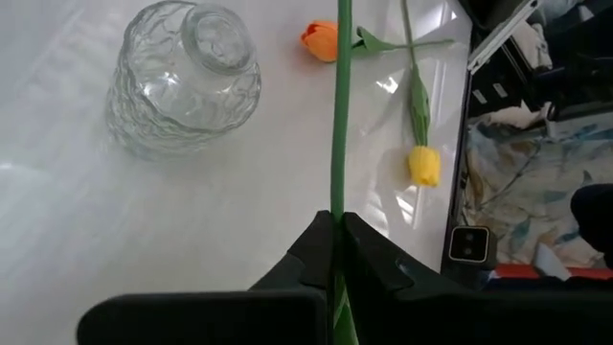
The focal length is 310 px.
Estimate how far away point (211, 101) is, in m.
0.134
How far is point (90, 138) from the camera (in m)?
0.180
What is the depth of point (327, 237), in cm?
8.5
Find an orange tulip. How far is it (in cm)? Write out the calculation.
Location: (321, 38)
Edges: (319, 20), (319, 59)
Size in pixels = 59 − 20 = 39 px
Actual size ≈ 3.3 cm
Depth = focal length × actual size / size in pixels = 310 × 3.3 / 39 = 26.2 cm
